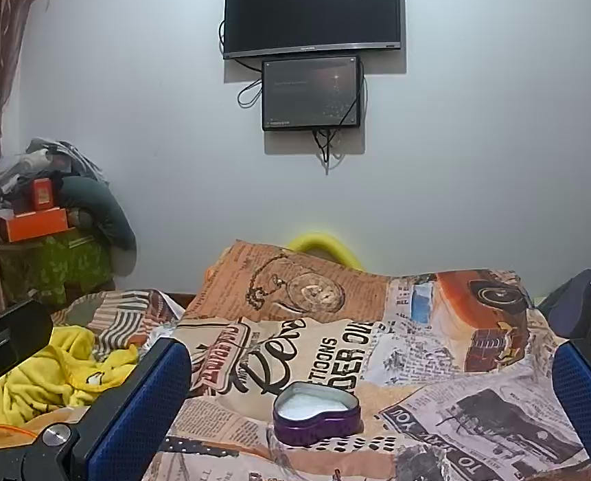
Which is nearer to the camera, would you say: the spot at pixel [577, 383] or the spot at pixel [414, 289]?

The spot at pixel [577, 383].

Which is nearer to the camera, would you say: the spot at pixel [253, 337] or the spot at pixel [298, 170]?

The spot at pixel [253, 337].

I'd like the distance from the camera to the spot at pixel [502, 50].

Roughly 4.7 feet.

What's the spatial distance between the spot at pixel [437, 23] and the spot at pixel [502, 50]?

Roughly 0.9 feet.

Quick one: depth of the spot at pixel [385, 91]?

Roughly 5.2 feet.

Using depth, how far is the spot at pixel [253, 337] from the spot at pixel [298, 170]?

Roughly 3.5 feet.

